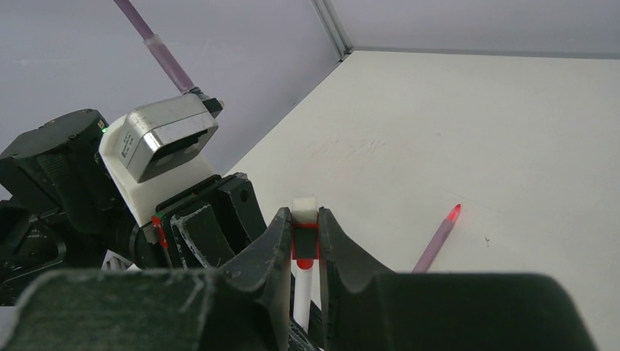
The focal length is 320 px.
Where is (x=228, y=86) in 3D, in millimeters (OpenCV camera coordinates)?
(-178, -195, 700)

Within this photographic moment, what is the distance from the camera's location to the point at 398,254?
35.5cm

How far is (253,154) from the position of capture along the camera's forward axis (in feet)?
2.16

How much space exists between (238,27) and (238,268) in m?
0.69

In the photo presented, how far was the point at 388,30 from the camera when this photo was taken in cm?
65.3

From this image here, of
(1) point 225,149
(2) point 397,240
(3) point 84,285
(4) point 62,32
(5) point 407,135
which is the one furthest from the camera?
(1) point 225,149

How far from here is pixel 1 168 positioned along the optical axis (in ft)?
0.63

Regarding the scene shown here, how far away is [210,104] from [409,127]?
368 millimetres

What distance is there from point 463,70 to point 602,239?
0.32 m

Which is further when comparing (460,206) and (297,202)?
(460,206)

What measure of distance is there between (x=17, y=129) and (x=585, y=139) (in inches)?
31.56

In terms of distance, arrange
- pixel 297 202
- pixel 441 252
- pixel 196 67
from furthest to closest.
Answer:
pixel 196 67, pixel 441 252, pixel 297 202

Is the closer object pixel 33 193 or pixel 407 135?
pixel 33 193

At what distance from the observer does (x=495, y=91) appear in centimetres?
44.5

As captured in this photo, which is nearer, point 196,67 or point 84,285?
point 84,285

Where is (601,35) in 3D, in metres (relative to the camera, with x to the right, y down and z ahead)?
(0.355, -0.170, 0.389)

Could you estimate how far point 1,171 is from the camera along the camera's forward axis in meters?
0.19

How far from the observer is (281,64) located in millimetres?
752

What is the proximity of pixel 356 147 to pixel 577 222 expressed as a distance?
0.963ft

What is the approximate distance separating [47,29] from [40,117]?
0.14m

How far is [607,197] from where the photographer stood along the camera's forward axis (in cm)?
29.3

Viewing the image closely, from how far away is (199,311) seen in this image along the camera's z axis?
3.2 centimetres

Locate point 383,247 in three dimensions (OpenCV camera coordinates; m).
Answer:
(0.085, 0.083, 0.370)
